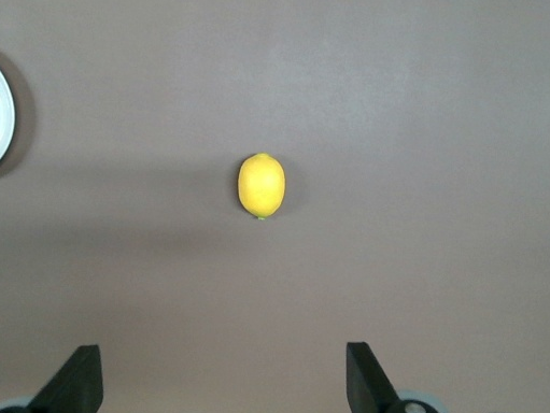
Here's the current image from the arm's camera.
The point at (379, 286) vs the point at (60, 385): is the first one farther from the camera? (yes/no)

yes

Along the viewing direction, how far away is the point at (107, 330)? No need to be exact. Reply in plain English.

The point at (107, 330) sits about 595 mm away.

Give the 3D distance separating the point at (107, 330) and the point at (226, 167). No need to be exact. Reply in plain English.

Straight line: 296 mm.

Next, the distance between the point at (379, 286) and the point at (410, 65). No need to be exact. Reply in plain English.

Roughly 311 mm in a straight line.

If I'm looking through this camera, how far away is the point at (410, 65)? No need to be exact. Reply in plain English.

It's about 564 mm away.

